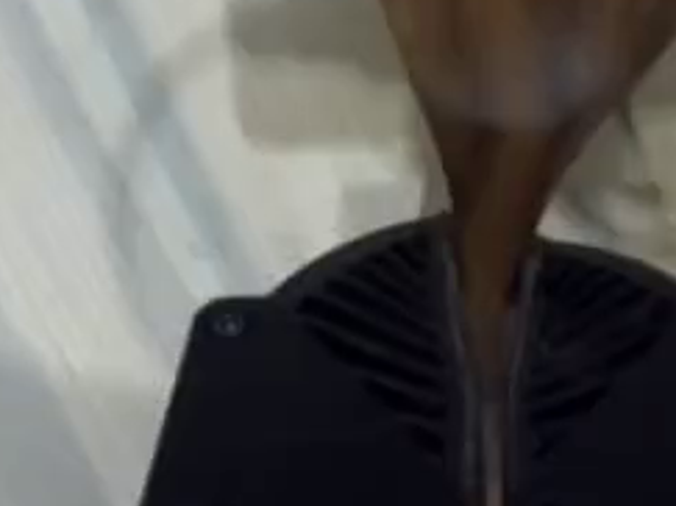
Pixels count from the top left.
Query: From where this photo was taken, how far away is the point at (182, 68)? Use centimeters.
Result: 26.8 cm
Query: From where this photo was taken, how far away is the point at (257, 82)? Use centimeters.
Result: 26.8 cm
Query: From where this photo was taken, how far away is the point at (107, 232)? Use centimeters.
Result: 28.6 cm
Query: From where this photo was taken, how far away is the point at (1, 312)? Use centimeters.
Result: 29.8 cm
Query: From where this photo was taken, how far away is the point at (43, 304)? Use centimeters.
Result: 29.6 cm
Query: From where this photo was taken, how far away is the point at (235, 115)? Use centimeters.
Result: 27.2 cm
